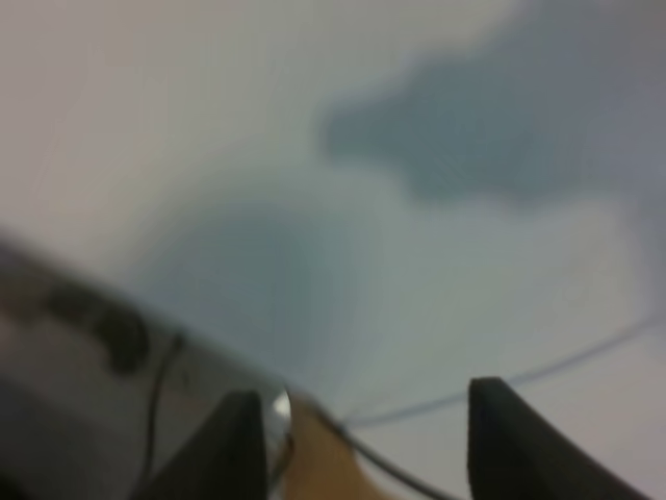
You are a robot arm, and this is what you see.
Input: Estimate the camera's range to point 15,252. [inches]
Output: Close to 11.6 in.
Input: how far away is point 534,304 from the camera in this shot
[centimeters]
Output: I'd say 31.3 cm.
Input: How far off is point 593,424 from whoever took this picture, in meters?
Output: 0.333 m or so.
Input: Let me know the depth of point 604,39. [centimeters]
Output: I'd say 27.7 cm.
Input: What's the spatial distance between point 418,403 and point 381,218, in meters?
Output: About 0.100 m apart.
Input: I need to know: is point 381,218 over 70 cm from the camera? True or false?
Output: False
